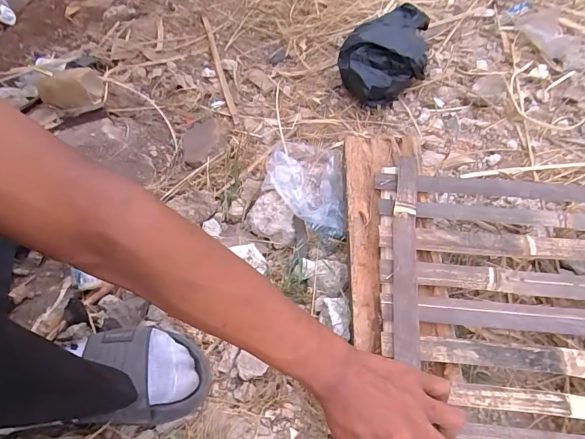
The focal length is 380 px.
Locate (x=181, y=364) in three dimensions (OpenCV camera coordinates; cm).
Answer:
(-12.7, 16.7, 44.2)

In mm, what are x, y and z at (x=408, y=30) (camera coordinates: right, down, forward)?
(220, -356, 727)

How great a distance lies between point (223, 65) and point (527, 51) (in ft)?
2.196

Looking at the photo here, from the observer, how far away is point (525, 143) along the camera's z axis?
64.7 centimetres

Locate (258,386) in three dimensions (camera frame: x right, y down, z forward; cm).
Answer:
(-3.9, 19.7, 44.8)

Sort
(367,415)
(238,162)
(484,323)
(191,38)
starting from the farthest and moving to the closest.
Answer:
1. (191,38)
2. (238,162)
3. (484,323)
4. (367,415)

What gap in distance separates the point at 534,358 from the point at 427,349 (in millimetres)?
106

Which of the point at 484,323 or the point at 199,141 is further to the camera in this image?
the point at 199,141

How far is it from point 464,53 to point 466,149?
0.316 m

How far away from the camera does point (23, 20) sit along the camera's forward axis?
1.156 metres

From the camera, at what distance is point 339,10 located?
96.9 centimetres

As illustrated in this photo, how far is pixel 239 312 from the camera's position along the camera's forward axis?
283 mm

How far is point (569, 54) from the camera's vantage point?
2.565 feet

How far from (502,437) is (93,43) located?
4.013 ft

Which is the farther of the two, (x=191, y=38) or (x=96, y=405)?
(x=191, y=38)

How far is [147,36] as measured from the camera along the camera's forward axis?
1.048 meters

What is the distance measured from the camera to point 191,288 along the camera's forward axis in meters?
0.265

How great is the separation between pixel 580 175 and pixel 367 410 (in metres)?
0.524

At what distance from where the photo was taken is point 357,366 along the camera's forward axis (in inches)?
13.46

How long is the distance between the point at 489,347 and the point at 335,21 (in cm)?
83.7

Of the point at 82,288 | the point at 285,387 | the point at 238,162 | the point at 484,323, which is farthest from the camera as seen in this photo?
the point at 238,162

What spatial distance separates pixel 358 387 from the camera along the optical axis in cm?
32.8
